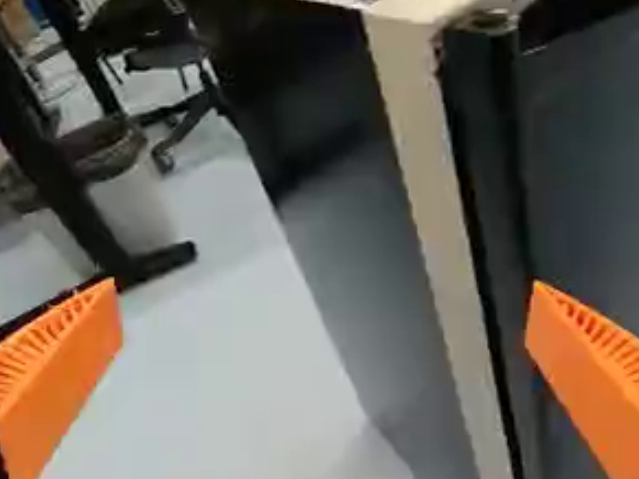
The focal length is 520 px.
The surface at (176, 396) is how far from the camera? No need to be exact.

45 in

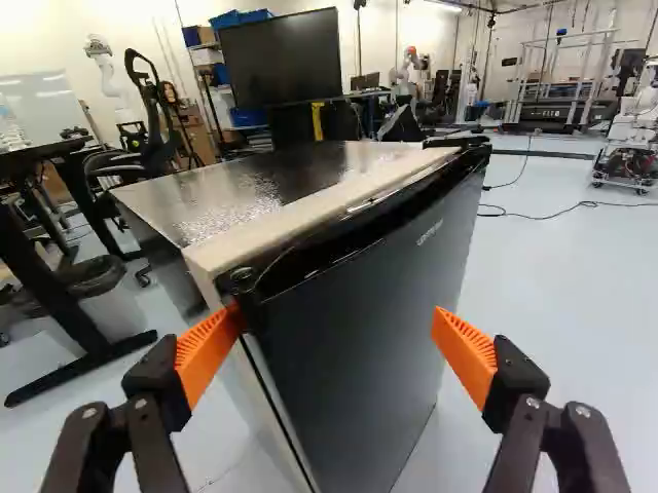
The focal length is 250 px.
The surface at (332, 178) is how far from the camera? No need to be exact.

12 in

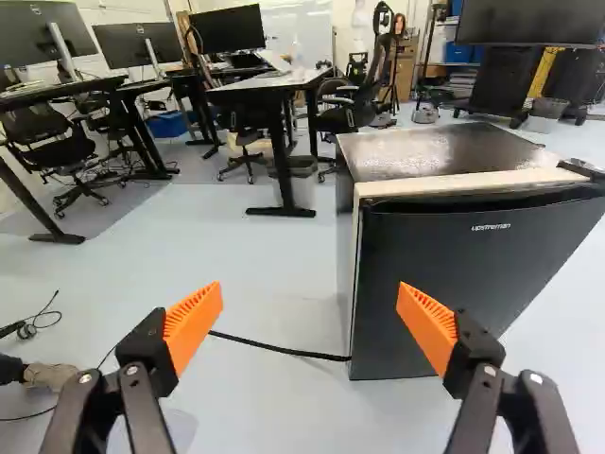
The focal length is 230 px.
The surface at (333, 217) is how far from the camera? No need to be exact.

68 in

